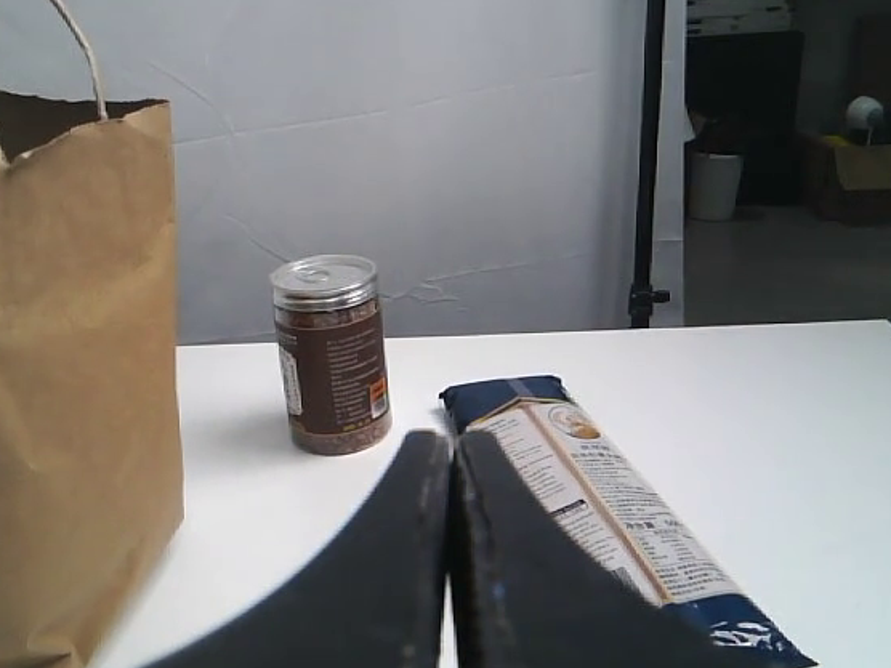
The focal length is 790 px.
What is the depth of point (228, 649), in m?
0.060
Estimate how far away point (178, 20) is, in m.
0.866
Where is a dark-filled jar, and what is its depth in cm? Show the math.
Pixel: (332, 358)
Edges: (321, 255), (343, 454)
Span in pixels = √((343 - 321)² + (454 - 255)²) = 200 px
Actual span ≈ 14.0 cm
Distance from the camera = focal length · actual span / span in pixels = 790 · 14.0 / 200 = 55.3 cm
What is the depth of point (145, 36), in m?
0.873
